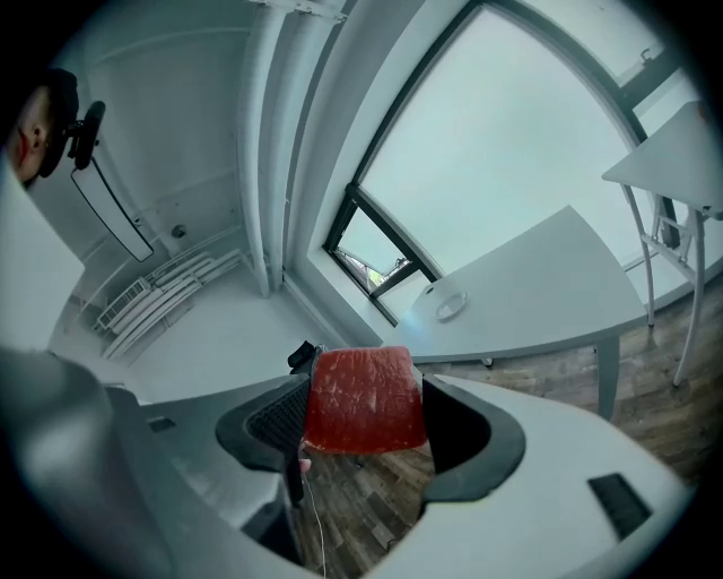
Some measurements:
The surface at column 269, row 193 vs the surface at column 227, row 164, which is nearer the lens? The surface at column 269, row 193.
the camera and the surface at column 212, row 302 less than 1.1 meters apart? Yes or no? No.
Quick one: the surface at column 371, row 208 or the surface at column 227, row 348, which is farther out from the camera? The surface at column 227, row 348.
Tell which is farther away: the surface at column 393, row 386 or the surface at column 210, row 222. The surface at column 210, row 222.
